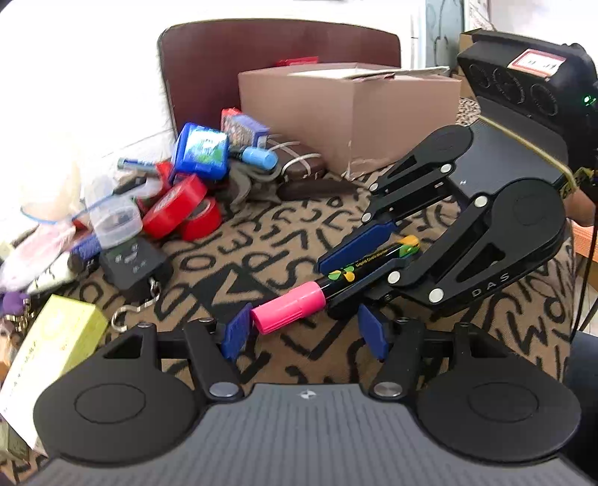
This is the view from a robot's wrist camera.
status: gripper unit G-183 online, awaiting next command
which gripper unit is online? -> G-183
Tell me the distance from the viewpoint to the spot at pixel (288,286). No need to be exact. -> 0.18 metres
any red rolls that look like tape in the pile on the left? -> Yes, there are.
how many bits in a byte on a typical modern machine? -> 8 bits
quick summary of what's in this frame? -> A dark gripper in the foreground faces another robot gripper holding a marker-like item over a patterned cloth, with a pile of small items and a cardboard box behind.
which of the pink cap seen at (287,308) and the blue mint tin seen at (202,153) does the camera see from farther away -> the blue mint tin
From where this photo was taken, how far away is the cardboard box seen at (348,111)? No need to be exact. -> 0.25 metres
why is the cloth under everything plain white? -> It isn't plain white; it's brown with black letter-like markings.
